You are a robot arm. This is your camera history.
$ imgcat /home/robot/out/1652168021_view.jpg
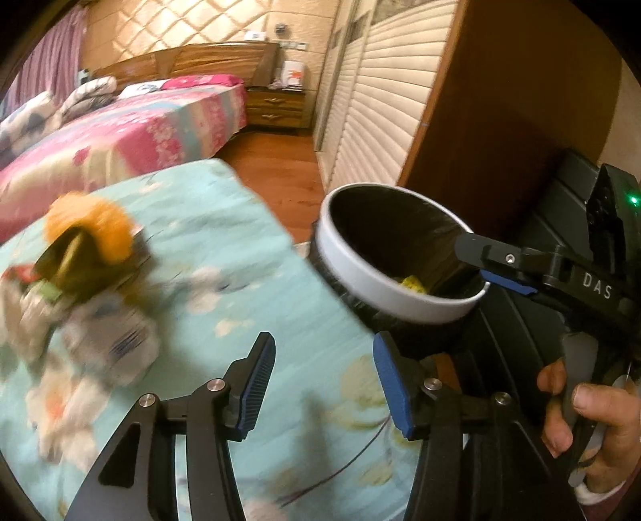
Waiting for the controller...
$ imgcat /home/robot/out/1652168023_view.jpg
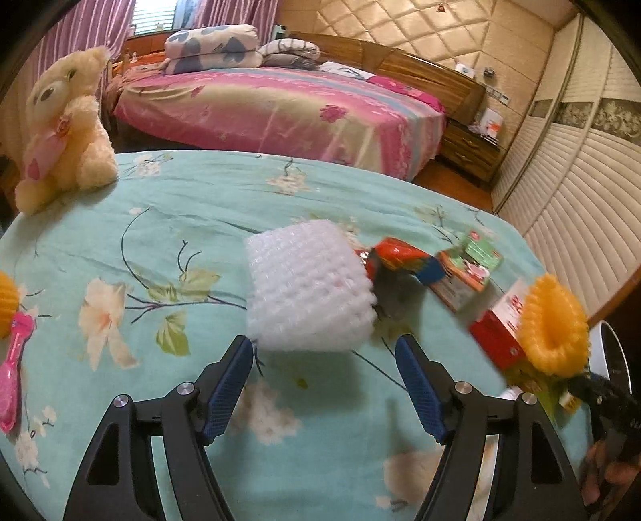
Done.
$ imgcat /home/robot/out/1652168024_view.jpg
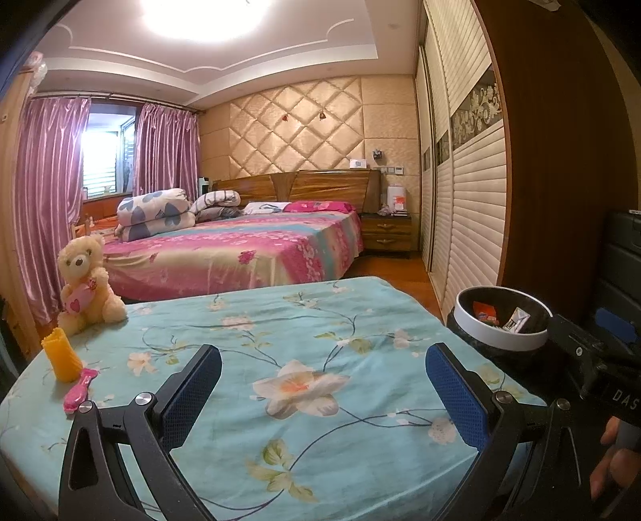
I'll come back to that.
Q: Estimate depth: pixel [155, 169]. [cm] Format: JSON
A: {"value_cm": 209.9}
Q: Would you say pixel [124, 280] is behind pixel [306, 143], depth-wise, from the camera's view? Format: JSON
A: {"value": false}
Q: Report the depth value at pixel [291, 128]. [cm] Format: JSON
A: {"value_cm": 252.3}
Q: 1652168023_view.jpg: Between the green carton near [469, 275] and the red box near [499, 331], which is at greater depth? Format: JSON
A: {"value": "green carton"}
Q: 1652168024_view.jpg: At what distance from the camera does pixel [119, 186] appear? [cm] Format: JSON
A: {"value_cm": 197.4}
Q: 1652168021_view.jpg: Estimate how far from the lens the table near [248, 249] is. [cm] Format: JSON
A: {"value_cm": 21.6}
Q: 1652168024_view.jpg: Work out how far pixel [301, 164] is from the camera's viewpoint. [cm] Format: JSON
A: {"value_cm": 261.8}
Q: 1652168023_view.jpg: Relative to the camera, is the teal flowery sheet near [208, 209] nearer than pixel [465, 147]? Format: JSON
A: {"value": true}
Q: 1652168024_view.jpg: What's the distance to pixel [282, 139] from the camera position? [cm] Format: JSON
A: {"value_cm": 259.1}
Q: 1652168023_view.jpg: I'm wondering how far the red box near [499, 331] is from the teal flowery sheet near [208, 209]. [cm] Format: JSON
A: {"value_cm": 23.4}
